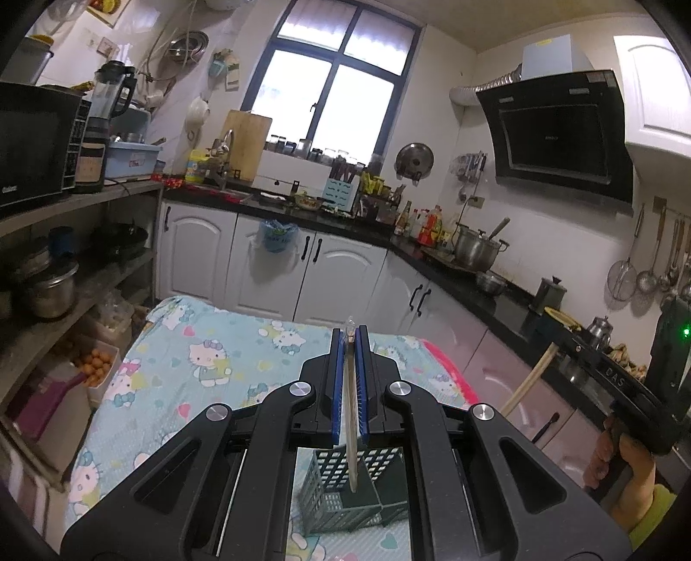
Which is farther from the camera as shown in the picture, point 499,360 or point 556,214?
point 556,214

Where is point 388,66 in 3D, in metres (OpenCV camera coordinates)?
(0.354, -1.687, 1.641)

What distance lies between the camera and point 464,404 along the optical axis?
525mm

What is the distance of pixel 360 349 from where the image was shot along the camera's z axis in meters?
0.101

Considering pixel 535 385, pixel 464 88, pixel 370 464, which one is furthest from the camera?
pixel 464 88

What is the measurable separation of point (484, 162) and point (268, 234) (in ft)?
4.830

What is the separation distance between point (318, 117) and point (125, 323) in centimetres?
176.7

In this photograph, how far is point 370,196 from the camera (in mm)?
1781

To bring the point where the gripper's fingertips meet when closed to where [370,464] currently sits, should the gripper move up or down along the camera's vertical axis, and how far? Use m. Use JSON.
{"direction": "down", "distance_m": 0.195}

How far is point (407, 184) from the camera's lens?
1.880m

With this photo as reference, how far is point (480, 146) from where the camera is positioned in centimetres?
158.1

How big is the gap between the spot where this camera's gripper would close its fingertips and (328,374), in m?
0.047

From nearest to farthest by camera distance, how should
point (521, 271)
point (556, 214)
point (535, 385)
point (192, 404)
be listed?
point (192, 404)
point (535, 385)
point (556, 214)
point (521, 271)

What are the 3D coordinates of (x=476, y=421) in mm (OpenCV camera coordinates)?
(37, 41, 60)

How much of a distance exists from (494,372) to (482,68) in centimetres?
237.5

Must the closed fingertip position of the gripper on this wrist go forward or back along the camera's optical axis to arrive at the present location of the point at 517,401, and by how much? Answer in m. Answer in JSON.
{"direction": "forward", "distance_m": 0.070}

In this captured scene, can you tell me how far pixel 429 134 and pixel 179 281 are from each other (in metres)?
1.984

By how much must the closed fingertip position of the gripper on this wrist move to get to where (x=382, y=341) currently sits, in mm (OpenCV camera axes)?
(104, 149, 588)

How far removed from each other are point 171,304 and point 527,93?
1.573 m

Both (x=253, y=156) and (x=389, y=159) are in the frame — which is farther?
(x=389, y=159)

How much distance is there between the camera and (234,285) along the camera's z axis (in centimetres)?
133.3

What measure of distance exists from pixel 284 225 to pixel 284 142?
0.798 m

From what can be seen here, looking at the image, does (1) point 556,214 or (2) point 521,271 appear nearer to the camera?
(1) point 556,214

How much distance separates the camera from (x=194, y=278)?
126.0cm

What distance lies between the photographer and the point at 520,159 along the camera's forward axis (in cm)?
108.5

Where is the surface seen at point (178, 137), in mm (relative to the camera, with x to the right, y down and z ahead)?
(-976, -811, 1182)

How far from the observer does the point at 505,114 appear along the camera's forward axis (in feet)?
3.335
